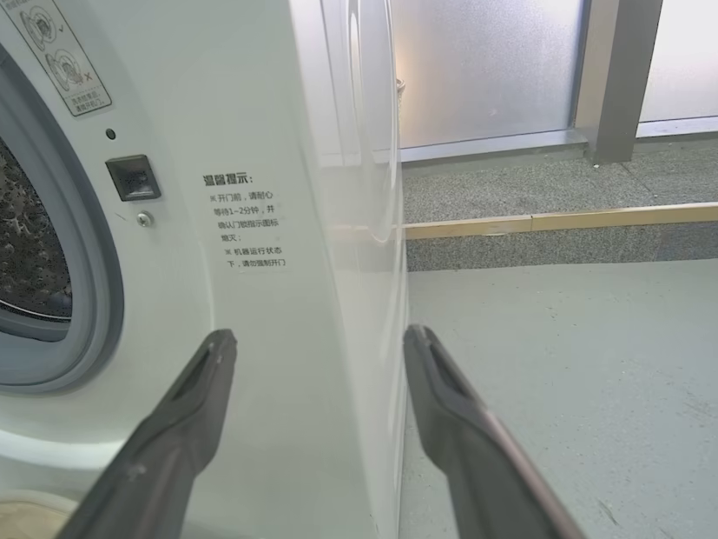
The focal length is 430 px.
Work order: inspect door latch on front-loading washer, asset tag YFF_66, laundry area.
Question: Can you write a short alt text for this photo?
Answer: A gripper with two dark fingers reaches toward the front of a white front-loading washing machine beside a pale floor.

Question: Which is the closer of the two, point column 536, row 229 or point column 299, row 191?
Answer: point column 299, row 191

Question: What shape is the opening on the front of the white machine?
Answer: The opening is round.

Question: Which lies at the greater depth: the washing machine at pixel column 252, row 186 or point column 108, row 372?
Answer: point column 108, row 372

Question: Can you tell how far point column 459, row 227 is from the camera?
Answer: 34.8 inches

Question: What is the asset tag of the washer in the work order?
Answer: YFF_66

Question: Tell me how far it is between point column 108, row 372 and the washing machine at pixel column 252, row 186.
Answer: 8.5 inches

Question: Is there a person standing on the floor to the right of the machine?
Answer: No, nobody is there.

